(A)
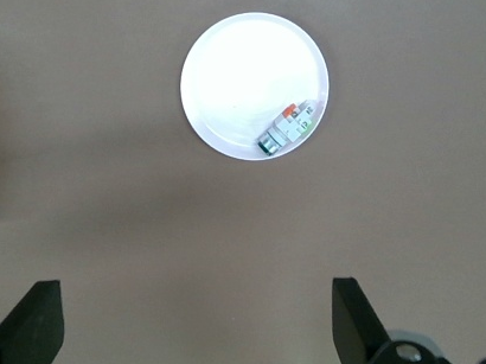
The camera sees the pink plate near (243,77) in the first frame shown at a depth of 58.6 centimeters.
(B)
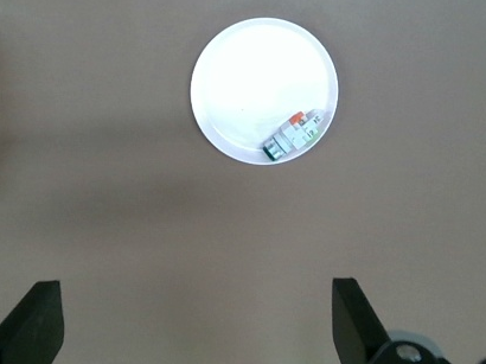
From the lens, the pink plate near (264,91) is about 59.2 centimeters away.
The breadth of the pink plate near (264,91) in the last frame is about 18.8 centimeters.
